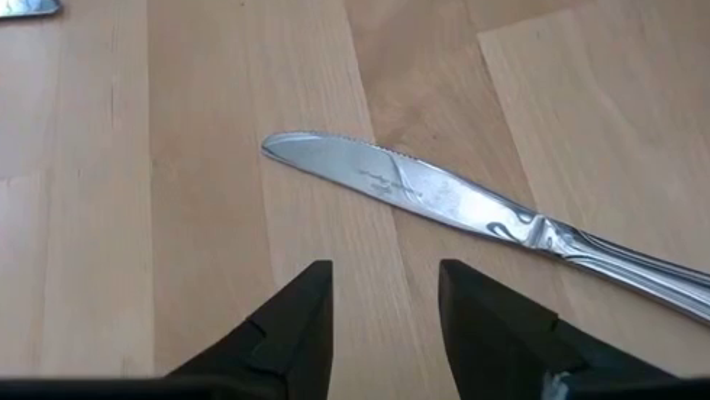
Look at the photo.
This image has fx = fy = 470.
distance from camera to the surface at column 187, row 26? ~8.5 inches
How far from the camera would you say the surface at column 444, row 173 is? ~6.5 inches
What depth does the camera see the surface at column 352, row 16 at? ~7.9 inches
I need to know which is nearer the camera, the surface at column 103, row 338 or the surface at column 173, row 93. the surface at column 103, row 338
